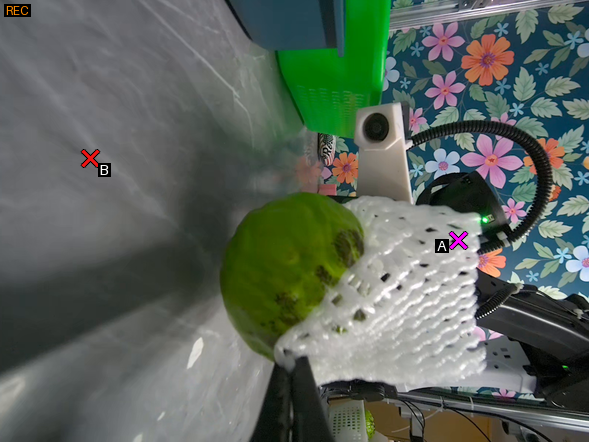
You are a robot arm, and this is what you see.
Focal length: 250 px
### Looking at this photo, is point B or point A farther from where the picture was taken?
Point A.

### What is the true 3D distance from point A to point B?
About 13.6cm.

